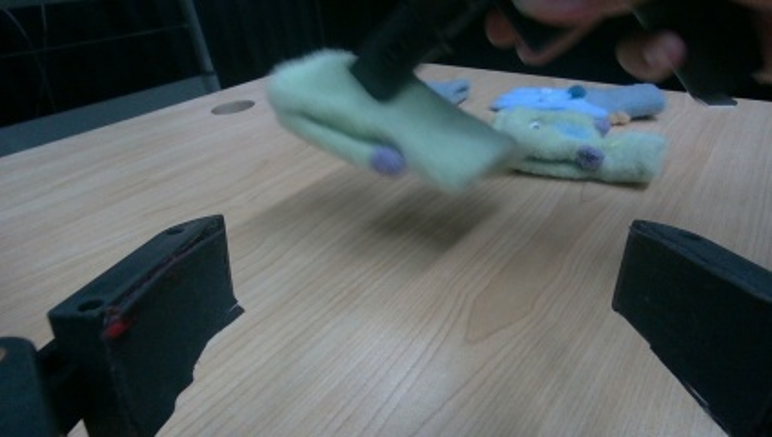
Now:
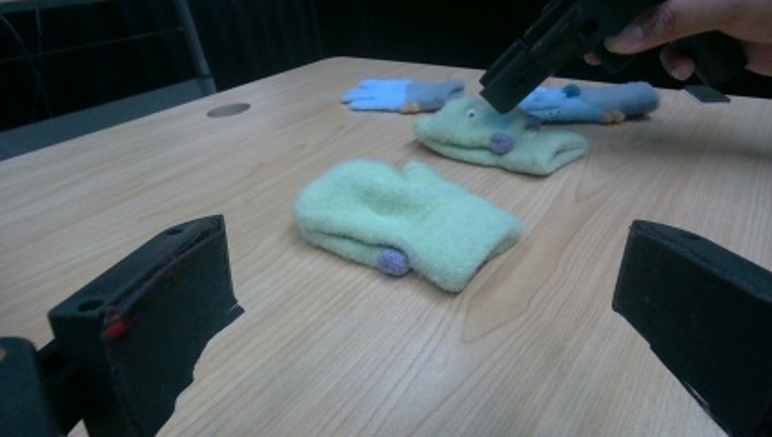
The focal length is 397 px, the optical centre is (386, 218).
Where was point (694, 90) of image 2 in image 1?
[700, 92]
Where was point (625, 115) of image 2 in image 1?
[630, 117]
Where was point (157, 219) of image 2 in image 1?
[161, 215]
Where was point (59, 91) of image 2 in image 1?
[63, 87]
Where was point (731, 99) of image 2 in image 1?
[738, 102]
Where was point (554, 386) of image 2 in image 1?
[558, 388]
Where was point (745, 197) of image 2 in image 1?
[752, 200]
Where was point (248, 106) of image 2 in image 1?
[253, 103]
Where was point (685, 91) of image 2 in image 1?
[691, 94]
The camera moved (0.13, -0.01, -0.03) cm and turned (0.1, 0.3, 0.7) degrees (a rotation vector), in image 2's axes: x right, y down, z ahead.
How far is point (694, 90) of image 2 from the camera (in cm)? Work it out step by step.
In image 1: (700, 92)
Lens distortion: small
Without the rotation = (700, 92) rotated by (-0.1, -0.3, -0.7) degrees = (695, 89)
Shift in x = 695 − 694 = 1 px, too small to triangulate
Depth by eye ≈ 37.6 cm
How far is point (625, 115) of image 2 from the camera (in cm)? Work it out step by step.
In image 1: (630, 117)
Lens distortion: small
Without the rotation = (630, 117) rotated by (-0.1, -0.3, -0.7) degrees = (626, 115)
Shift in x = 626 − 625 = 1 px, too small to triangulate
Depth by eye ≈ 32.7 cm
